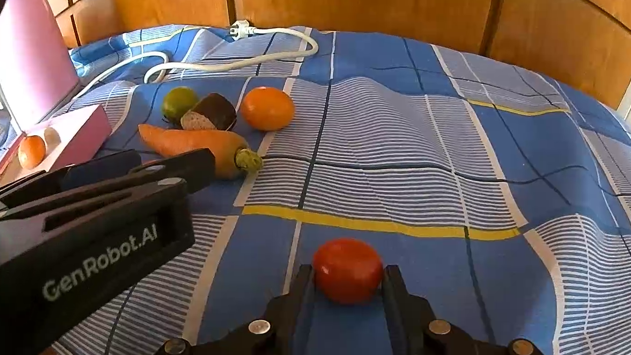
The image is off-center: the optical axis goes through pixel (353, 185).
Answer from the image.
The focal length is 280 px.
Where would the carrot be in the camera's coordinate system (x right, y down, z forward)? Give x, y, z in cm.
(-6.7, -2.4, 15.8)
